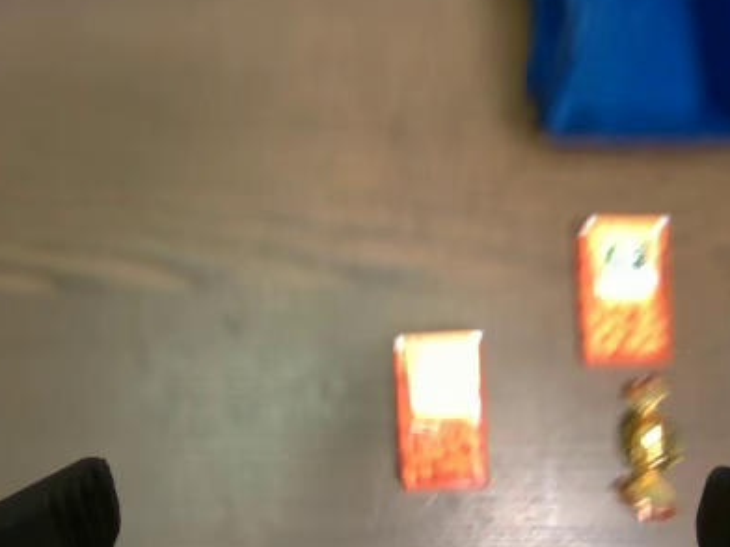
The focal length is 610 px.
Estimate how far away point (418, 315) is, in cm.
28.2
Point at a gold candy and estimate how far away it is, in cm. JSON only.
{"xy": [650, 438], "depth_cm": 27.0}
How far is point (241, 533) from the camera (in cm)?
26.1
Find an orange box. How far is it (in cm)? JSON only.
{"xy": [621, 239], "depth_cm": 27.7}
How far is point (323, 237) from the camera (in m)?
0.289
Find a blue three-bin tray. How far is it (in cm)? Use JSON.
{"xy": [708, 38], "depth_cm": 28.5}
